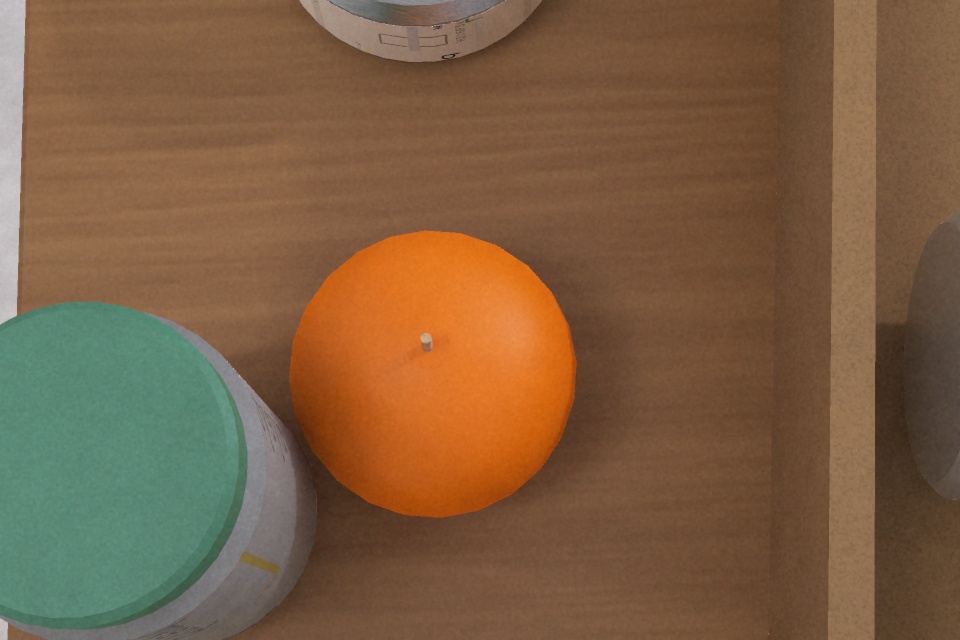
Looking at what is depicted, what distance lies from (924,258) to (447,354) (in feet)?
0.444

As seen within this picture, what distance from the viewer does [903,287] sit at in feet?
1.398

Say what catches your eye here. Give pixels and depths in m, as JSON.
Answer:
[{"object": "jar", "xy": [140, 482], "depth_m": 0.298}]

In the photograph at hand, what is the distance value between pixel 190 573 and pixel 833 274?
0.162 metres

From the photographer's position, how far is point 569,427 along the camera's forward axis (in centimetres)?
42.1

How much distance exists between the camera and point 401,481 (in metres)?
0.365

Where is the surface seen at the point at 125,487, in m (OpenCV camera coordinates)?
(-0.070, 0.033, 0.298)

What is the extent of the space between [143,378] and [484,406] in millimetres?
88

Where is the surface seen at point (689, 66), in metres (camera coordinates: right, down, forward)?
(0.061, -0.074, 0.444)

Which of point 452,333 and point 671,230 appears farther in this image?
point 671,230

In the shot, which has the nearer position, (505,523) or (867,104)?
(867,104)

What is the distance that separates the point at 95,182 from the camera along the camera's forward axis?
1.438 ft

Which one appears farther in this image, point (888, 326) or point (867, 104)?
point (888, 326)

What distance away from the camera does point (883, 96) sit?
439 mm

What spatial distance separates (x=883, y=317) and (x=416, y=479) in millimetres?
147

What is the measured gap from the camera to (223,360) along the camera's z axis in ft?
1.061

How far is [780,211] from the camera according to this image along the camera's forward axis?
42.7 cm

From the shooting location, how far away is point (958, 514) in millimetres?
412
